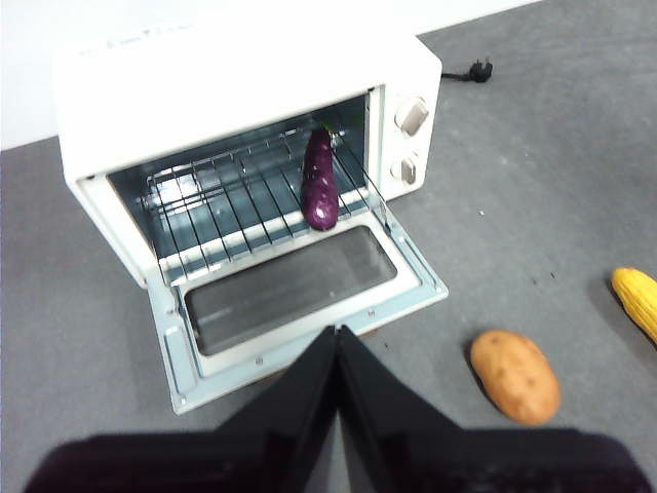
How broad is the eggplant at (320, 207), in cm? 3.3 cm
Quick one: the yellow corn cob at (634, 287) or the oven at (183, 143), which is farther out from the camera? the yellow corn cob
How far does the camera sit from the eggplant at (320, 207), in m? 0.485 m
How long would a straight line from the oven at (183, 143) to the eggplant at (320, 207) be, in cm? 14.9 cm
